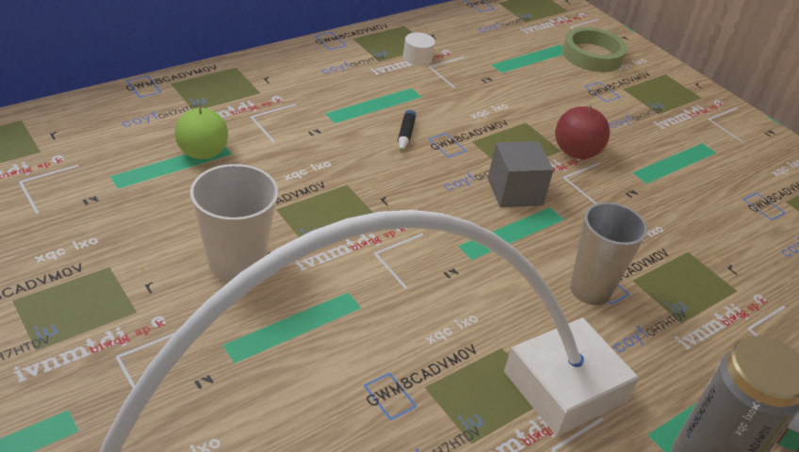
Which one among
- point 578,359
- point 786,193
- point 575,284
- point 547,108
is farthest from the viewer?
point 547,108

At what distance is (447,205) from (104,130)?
440 mm

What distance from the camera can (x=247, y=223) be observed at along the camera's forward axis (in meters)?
0.81

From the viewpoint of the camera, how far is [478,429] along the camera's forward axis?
30.52 inches

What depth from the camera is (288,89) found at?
3.806ft

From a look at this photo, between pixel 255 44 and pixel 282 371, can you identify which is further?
pixel 255 44

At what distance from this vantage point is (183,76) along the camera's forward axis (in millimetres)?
1156

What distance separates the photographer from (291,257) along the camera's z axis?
1.538ft

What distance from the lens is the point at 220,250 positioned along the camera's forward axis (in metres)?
0.84

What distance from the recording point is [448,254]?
3.108 feet

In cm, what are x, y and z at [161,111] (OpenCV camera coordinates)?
(-31.1, -15.0, 109.0)

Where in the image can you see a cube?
(519,174)

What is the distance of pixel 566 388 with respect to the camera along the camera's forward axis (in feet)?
2.53

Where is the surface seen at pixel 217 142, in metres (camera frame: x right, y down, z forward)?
(-0.218, -0.100, 0.999)

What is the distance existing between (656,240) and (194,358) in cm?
55.7

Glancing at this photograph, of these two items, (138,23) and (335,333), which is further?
(138,23)

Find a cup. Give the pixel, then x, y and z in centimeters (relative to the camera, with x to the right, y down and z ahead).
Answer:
[603,253], at (20.9, 2.8, 85.4)

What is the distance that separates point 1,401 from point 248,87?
22.00 inches

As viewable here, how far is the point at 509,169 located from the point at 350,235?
52.7 cm
